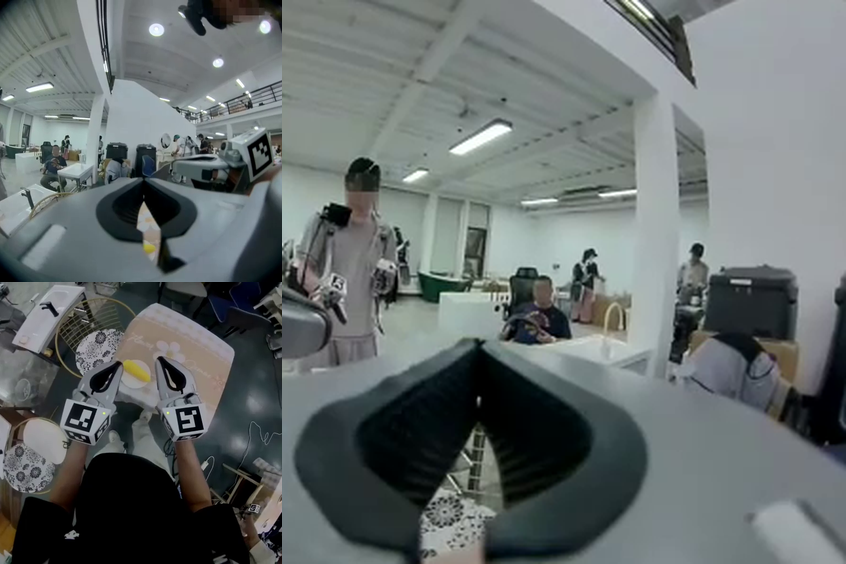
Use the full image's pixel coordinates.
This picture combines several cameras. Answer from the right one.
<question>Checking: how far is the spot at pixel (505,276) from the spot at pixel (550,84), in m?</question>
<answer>About 3.897 m apart.</answer>
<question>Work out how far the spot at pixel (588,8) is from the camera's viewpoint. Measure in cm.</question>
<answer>It's roughly 124.9 cm from the lens.</answer>
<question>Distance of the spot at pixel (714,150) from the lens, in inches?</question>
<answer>95.9 in from the camera.</answer>
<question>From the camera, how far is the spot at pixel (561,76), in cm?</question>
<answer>Roughly 197.8 cm.</answer>
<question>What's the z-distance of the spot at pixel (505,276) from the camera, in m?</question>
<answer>Maybe 5.481 m.</answer>
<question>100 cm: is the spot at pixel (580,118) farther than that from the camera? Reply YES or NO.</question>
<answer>YES</answer>
